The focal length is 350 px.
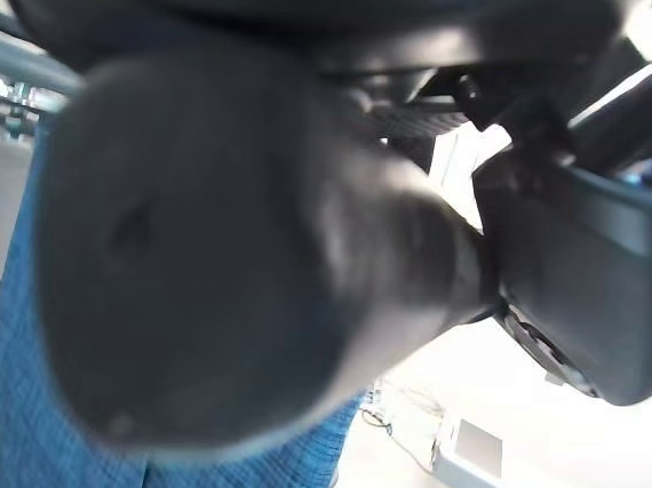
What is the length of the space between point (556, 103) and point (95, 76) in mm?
74

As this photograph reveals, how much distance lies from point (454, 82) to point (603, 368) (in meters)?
0.067

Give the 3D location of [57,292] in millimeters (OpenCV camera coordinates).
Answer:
(-38, 7, 50)

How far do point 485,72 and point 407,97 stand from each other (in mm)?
14

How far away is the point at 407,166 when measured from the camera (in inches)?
2.57

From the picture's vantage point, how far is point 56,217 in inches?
2.00

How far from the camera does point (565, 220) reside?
0.064 m

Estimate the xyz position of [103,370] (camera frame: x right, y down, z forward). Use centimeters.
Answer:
(-3.1, 1.8, 4.9)

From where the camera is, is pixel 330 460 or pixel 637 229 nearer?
pixel 637 229

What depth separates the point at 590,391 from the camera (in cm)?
7.9

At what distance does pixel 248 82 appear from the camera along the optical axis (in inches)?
1.92

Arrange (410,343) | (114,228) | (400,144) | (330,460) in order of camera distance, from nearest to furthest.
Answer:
(114,228) < (410,343) < (400,144) < (330,460)

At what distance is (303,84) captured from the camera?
0.169ft

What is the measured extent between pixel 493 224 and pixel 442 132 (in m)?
0.027

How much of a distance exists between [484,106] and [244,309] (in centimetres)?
5.7

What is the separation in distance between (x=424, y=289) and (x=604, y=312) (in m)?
0.034

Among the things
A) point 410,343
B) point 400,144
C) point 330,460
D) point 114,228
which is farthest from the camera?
point 330,460

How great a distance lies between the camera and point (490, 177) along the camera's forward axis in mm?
75

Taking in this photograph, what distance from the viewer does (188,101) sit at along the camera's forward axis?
47mm

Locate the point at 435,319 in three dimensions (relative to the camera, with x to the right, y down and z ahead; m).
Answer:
(0.025, 0.017, 0.076)

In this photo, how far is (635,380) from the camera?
0.069m

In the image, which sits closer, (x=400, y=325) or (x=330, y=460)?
(x=400, y=325)

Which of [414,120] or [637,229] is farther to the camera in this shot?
[414,120]
